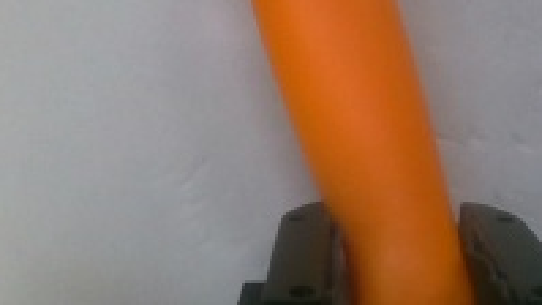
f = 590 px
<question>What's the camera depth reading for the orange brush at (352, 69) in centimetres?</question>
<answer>Approx. 8.4 cm</answer>
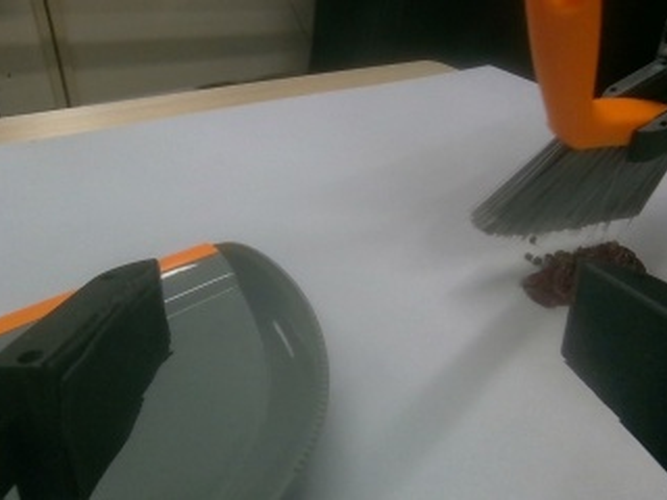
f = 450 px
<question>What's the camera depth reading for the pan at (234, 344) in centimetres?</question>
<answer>Approx. 20.4 cm</answer>
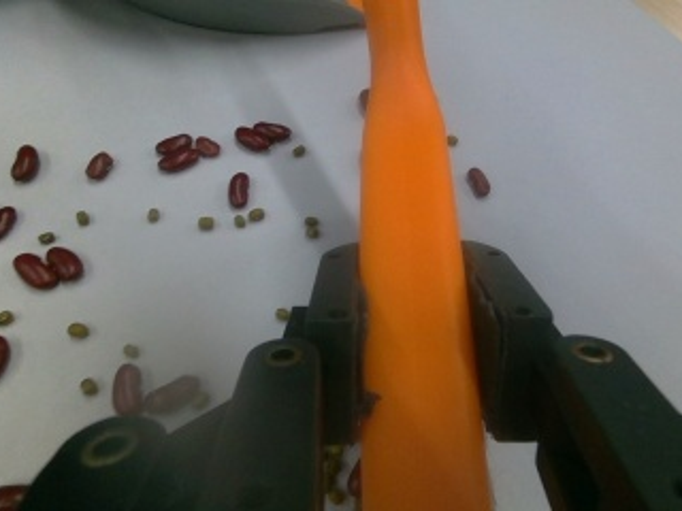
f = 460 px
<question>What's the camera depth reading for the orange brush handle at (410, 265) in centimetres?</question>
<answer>Approx. 8.5 cm</answer>
